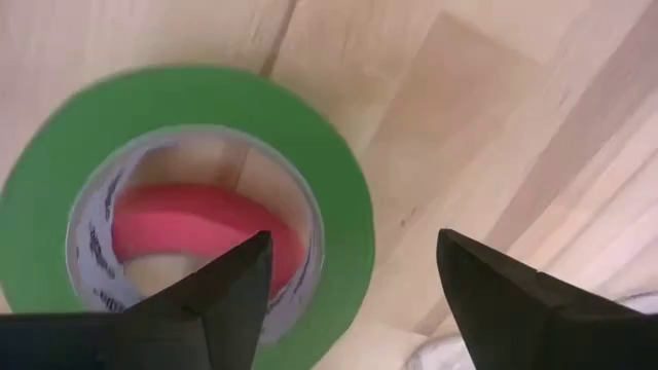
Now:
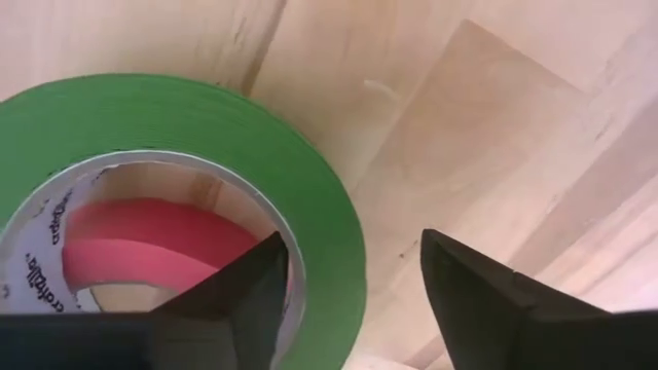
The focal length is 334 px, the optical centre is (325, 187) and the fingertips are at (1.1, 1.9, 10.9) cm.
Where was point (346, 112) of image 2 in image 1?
[351, 94]
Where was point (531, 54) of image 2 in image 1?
[498, 36]
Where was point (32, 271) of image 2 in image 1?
[92, 241]
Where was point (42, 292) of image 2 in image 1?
[99, 259]
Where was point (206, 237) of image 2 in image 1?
[233, 211]
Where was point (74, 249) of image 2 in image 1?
[120, 226]
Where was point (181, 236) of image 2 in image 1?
[212, 211]
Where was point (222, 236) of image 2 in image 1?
[246, 212]
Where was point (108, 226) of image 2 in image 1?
[147, 206]
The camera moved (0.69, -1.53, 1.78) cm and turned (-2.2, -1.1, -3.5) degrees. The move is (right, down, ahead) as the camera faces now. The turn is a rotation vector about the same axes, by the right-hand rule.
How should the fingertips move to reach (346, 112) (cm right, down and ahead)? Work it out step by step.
Match in image 1: (351, 94)
Lens distortion: small
Without the rotation = (351, 94) rotated by (2.2, 1.1, 3.5) degrees = (364, 82)
Parallax in y = 82 − 112 = -30 px
Pixels from centre = 82 − 187 = -105 px
Depth = (focal length × move down − pixels from centre × move ahead) / parallax = (334 × (-1.53) − (-105) × 1.78) / (-30) = (-511.02 − (-186.9)) / (-30) = -324.12 / (-30) = 10.8 cm
Right of the camera = (x − centre x) × depth / focal length = (346 − 325) × 10.8 / 334 = 0.7 cm
Down from the camera = (y − centre y) × depth / focal length = (112 − 187) × 10.8 / 334 = -2.4 cm
Offset = (right, down, depth) − fingertips = (0.7, -2.4, 10.8) − (1.1, 1.9, 10.9) = (-0.4, -4.3, -0.1) cm
If I closed now, would that point be between the fingertips? no
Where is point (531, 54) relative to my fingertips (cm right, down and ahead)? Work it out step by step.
Match in image 1: (498, 36)
Lens distortion: small
Without the rotation = (498, 36) rotated by (2.2, 1.1, 3.5) degrees = (519, 30)
Parallax in y = 30 − 54 = -24 px
Pixels from centre = 30 − 187 = -157 px
Depth = (focal length × move down − pixels from centre × move ahead) / parallax = (334 × (-1.53) − (-157) × 1.78) / (-24) = (-511.02 − (-279.46)) / (-24) = -231.56 / (-24) = 9.6 cm
Right of the camera = (x − centre x) × depth / focal length = (531 − 325) × 9.6 / 334 = 5.9 cm
Down from the camera = (y − centre y) × depth / focal length = (54 − 187) × 9.6 / 334 = -3.8 cm
Offset = (right, down, depth) − fingertips = (5.9, -3.8, 9.6) − (1.1, 1.9, 10.9) = (4.8, -5.7, -1.3) cm
If I closed now, would that point be between the fingertips? no
